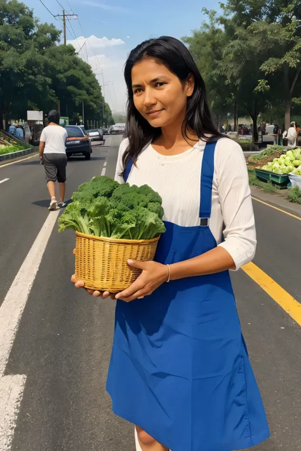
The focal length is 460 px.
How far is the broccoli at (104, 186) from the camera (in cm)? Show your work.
Opposite edges: (90, 182), (117, 182)
Real size ≈ 9.9 cm
Apparent size = 117 - 90 = 27 px
Depth = focal length * real size / apparent size = 460 * 9.9 / 27 = 168.7 cm
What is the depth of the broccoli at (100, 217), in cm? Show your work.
Opposite edges: (97, 197), (99, 237)
Real size ≈ 13.5 cm
Apparent size = sqrt((99 - 97)^2 + (237 - 197)^2) = 40 px
Depth = focal length * real size / apparent size = 460 * 13.5 / 40 = 155.2 cm
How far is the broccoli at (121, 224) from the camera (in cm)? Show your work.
Opposite edges: (117, 210), (117, 238)
Real size ≈ 9.7 cm
Apparent size = 238 - 210 = 28 px
Depth = focal length * real size / apparent size = 460 * 9.7 / 28 = 159.4 cm
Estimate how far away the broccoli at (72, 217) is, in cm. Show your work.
Opposite edges: (58, 221), (90, 221)
Real size ≈ 11.6 cm
Apparent size = 90 - 58 = 32 px
Depth = focal length * real size / apparent size = 460 * 11.6 / 32 = 166.8 cm
